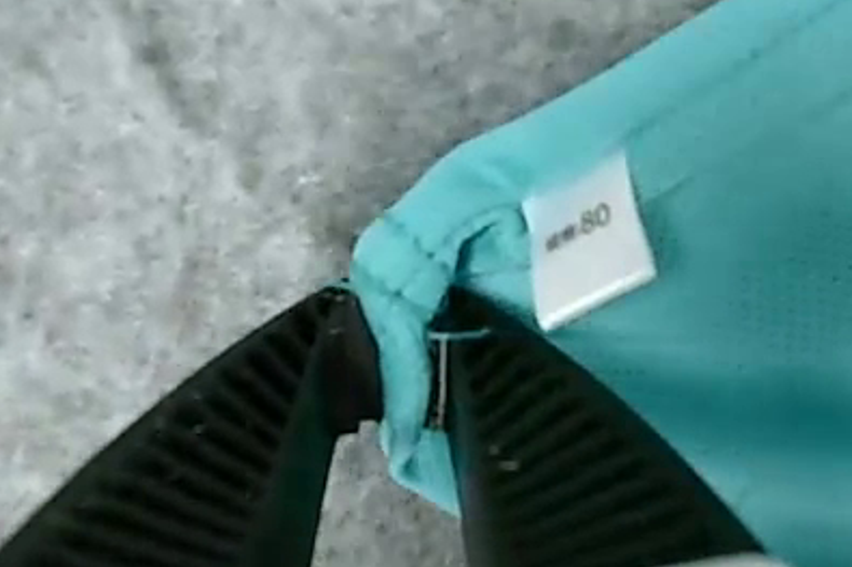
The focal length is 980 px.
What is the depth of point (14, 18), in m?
0.101
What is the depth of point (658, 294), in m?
0.119
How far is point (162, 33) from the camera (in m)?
0.103
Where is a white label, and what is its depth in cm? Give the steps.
Pixel: (589, 236)
Opposite edges: (566, 181), (599, 304)
Size in the image = √((599 - 566)² + (304 - 181)²) = 127 px
Physical size ≈ 1.4 cm
Distance = focal length · physical size / size in the image = 980 · 1.4 / 127 = 10.8 cm
